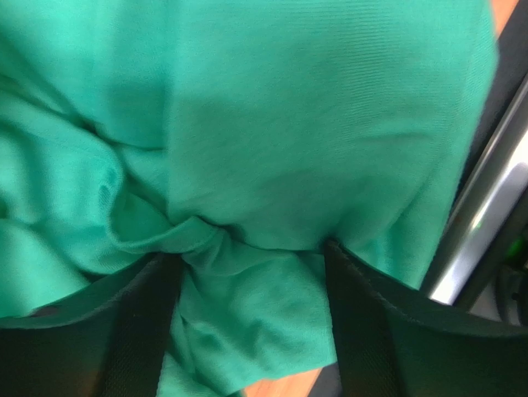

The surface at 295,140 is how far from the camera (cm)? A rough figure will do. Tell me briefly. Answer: The surface at 295,140 is at a depth of 12 centimetres.
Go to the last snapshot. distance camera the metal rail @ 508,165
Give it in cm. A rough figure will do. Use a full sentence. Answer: The camera sees the metal rail @ 508,165 at a depth of 13 centimetres.
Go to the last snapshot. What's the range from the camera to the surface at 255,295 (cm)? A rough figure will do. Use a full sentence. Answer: Seen from the camera, the surface at 255,295 lies at a depth of 15 centimetres.
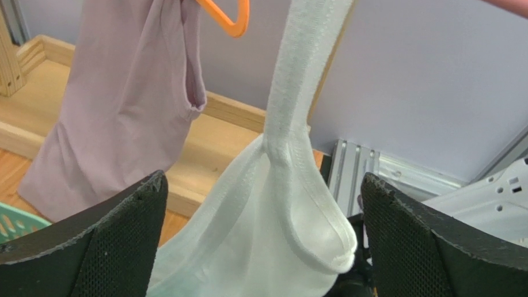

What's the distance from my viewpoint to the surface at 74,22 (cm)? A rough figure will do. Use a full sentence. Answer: The z-distance from the camera to the surface at 74,22 is 74 centimetres.
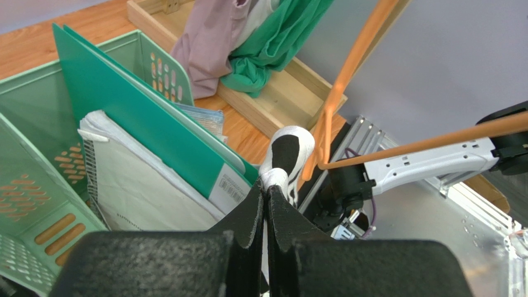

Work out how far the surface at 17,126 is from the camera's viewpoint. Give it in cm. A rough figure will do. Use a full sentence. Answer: Relative to the camera, the surface at 17,126 sits at a depth of 27 centimetres.
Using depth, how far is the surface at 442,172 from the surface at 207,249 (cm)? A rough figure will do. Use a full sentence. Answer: The surface at 207,249 lies at a distance from the surface at 442,172 of about 49 centimetres.
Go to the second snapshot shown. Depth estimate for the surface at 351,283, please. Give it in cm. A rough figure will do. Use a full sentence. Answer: From the lens, the surface at 351,283 is about 45 centimetres away.
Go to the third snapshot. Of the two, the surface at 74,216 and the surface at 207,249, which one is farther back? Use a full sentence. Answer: Of the surface at 74,216 and the surface at 207,249, the more distant from the viewpoint is the surface at 74,216.
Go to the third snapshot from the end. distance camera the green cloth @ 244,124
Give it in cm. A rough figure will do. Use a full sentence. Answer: The camera is separated from the green cloth @ 244,124 by 12 centimetres.
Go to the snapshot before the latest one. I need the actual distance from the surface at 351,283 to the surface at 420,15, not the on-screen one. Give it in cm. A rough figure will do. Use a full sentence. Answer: The segment joining the surface at 351,283 and the surface at 420,15 has a length of 40 centimetres.
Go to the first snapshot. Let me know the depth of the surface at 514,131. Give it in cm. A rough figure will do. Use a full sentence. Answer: The estimated depth of the surface at 514,131 from the camera is 13 centimetres.
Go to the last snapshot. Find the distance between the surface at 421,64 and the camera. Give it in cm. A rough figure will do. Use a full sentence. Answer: The surface at 421,64 lies at roughly 60 centimetres from the camera.
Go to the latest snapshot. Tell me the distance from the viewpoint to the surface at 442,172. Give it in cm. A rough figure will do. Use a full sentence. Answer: The camera is separated from the surface at 442,172 by 43 centimetres.
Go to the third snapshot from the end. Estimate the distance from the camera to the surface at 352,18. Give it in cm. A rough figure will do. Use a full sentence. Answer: The distance from the camera to the surface at 352,18 is 10 centimetres.
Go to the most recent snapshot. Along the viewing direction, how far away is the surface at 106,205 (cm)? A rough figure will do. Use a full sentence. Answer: Looking through the camera, the surface at 106,205 is about 37 centimetres away.
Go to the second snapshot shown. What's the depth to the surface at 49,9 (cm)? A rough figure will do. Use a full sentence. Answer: The surface at 49,9 has a depth from the camera of 74 centimetres.
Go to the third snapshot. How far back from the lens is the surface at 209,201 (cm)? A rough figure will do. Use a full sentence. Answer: In camera coordinates, the surface at 209,201 has a depth of 26 centimetres.
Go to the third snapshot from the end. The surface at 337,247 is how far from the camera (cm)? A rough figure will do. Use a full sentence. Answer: The distance between the lens and the surface at 337,247 is 13 centimetres.
